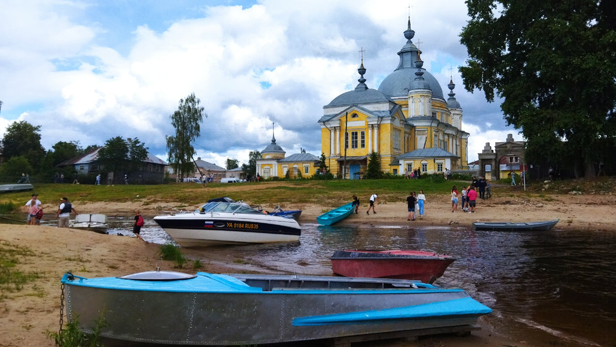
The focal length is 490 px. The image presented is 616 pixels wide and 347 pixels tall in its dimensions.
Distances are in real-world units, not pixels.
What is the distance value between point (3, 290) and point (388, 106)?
64952 millimetres

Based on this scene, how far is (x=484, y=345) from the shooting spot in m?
8.09

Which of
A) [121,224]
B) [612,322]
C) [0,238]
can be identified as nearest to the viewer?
[612,322]

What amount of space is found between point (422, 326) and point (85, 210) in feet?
137

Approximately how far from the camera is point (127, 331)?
22.1 feet

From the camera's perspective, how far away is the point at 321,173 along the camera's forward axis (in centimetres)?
6599

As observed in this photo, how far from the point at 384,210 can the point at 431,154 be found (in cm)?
3256

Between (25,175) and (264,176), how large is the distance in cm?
3215

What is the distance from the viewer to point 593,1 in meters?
33.5

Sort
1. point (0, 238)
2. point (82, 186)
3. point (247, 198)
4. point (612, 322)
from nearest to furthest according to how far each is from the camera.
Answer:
point (612, 322), point (0, 238), point (247, 198), point (82, 186)

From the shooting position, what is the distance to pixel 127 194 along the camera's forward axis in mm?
51043

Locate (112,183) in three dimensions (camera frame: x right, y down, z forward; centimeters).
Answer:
(-2679, 132, 6812)

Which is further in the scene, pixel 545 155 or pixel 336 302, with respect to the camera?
pixel 545 155

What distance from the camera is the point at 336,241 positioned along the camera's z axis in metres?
22.7

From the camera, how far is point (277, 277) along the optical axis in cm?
863

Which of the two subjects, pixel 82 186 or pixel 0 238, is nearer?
pixel 0 238

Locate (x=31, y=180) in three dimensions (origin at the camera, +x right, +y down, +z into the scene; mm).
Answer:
(-35124, 904, 63441)

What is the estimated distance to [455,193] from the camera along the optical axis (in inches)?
1278

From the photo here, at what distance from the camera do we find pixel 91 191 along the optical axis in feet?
176

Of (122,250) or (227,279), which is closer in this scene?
(227,279)

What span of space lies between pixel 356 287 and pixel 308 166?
64766 mm

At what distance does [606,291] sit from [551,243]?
8.88 metres

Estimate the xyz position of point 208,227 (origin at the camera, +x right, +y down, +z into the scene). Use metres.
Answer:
(-4.15, 2.26, 20.73)
